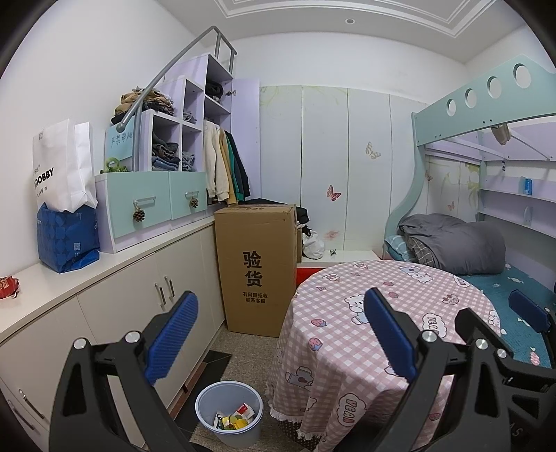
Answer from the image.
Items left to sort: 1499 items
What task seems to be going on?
No clear task is visible, as the grippers don't appear to be holding anything.
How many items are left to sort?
1499 items
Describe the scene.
A bright room has a long white counter with cabinets on the left and open shelves holding folded and hanging clothes. A tall brown box stands near the back beside a table or bed draped in a checked cloth with cartoon prints. Dark gripper parts with blue pads are visible at the bottom of the view.
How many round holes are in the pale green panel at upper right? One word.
Four
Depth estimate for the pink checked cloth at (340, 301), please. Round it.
Around 0.47 meters.
